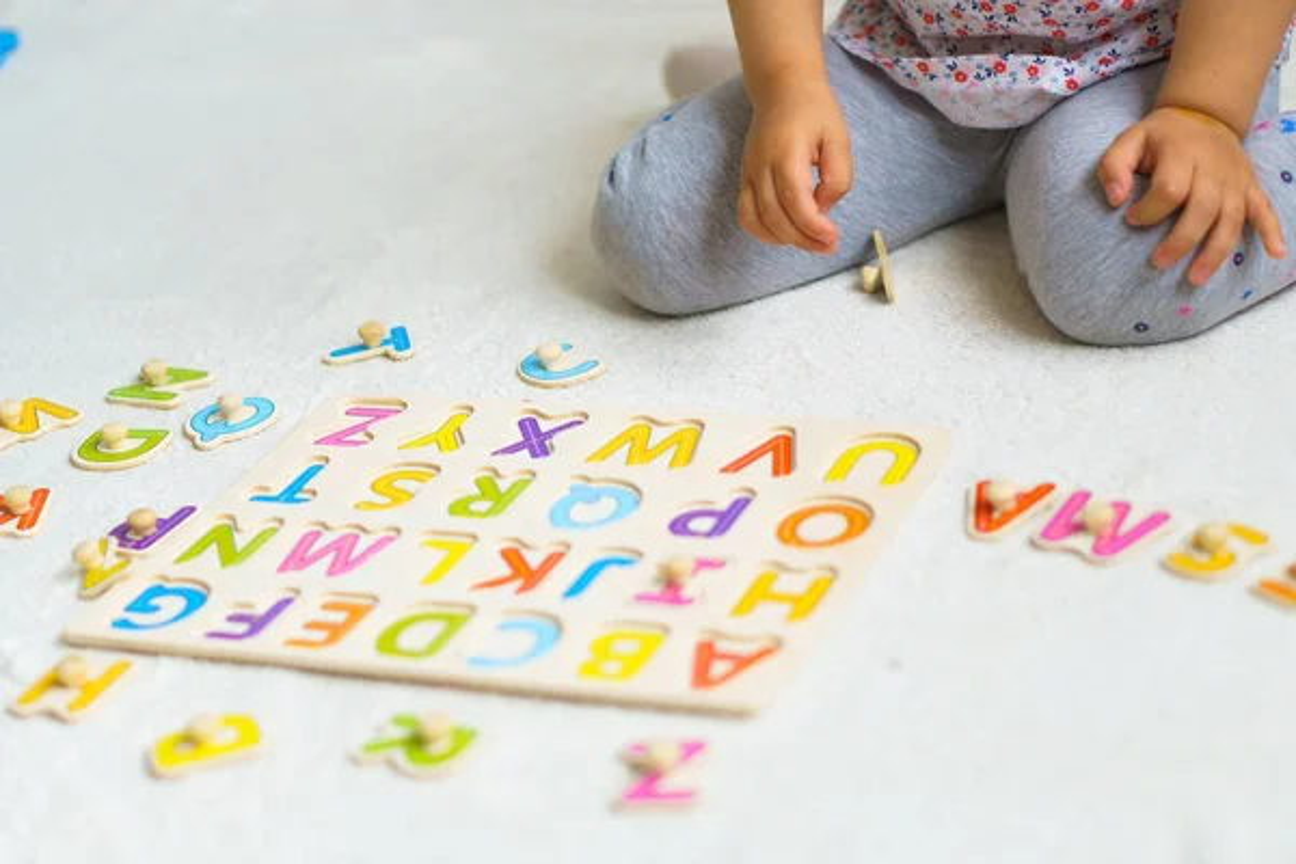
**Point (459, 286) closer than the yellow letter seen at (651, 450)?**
no

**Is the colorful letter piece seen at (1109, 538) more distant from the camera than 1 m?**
no

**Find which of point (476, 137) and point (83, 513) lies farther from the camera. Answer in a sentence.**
Point (476, 137) is deeper.

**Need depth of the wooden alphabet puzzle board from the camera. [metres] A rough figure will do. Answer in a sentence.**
The wooden alphabet puzzle board sits about 0.90 m away.

